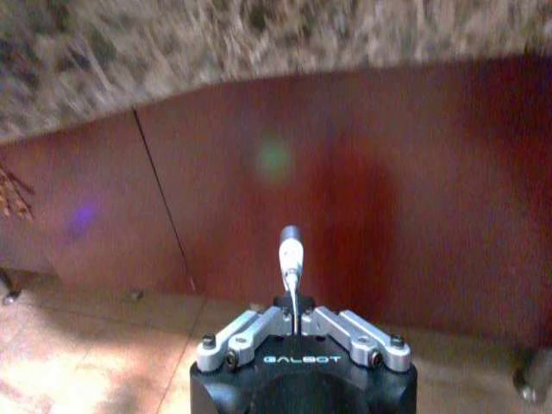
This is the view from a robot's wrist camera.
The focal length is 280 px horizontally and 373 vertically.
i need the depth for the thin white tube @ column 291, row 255 0.228 m.
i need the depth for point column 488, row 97 0.342 m.
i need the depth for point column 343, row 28 0.294 m.
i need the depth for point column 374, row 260 0.501 m.
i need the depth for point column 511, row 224 0.414 m.
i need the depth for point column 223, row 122 0.441 m.
